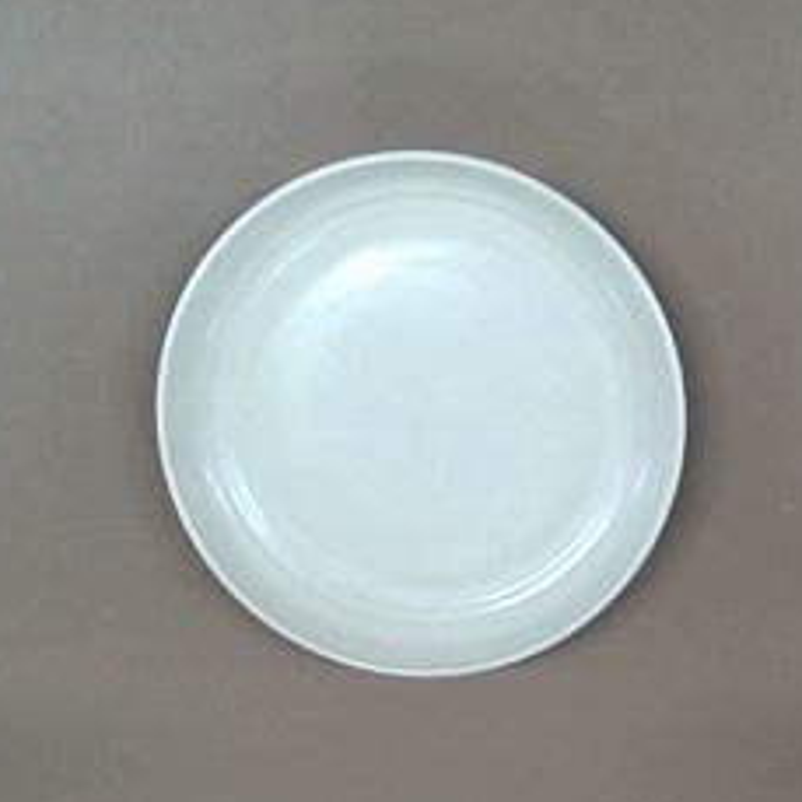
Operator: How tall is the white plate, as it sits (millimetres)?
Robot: It stands 21 millimetres high.
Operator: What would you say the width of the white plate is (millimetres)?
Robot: roughly 199 millimetres
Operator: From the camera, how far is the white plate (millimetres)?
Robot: 529 millimetres.
